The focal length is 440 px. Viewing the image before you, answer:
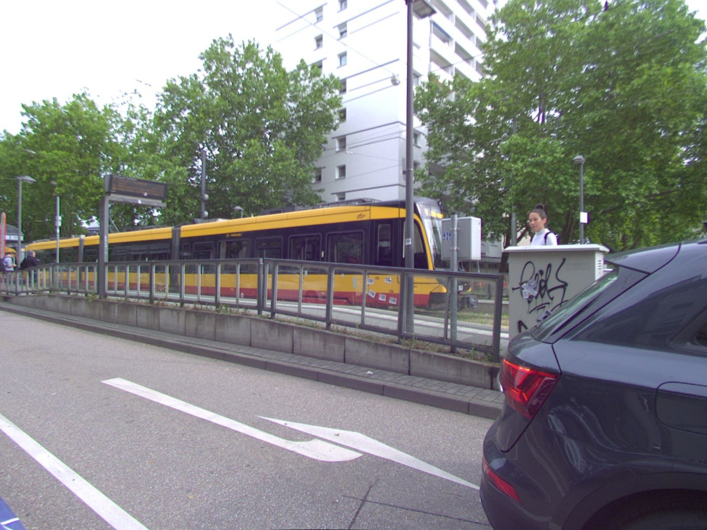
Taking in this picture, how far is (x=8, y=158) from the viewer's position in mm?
40601

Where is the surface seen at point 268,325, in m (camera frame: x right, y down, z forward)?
(-1.33, 0.92, 6.87)

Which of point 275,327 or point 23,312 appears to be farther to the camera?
point 23,312

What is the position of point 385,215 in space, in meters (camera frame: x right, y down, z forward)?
(0.92, -1.37, 12.71)

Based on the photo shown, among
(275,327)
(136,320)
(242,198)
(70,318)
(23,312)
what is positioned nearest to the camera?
(275,327)

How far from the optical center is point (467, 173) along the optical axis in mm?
33652

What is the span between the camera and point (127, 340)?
345 inches

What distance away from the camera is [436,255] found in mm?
14279

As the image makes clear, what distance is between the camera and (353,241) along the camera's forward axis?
16432 mm

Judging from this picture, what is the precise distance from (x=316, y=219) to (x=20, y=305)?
428 inches

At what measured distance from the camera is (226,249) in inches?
684

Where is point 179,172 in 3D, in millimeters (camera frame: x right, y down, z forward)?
(-13583, -7020, 33578)

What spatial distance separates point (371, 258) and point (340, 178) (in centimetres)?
3136

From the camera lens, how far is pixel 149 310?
30.1 ft

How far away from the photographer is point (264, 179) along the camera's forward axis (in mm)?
37947

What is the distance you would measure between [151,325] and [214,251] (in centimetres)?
1041

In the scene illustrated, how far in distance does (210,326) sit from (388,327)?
336cm

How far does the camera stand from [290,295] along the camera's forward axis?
1485 cm

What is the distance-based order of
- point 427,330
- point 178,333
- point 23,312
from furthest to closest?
point 23,312, point 178,333, point 427,330

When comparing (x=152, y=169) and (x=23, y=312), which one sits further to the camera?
(x=152, y=169)

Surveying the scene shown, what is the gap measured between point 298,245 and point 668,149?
77.4 feet

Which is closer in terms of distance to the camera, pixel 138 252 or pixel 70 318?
pixel 70 318

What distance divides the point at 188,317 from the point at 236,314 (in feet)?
4.36
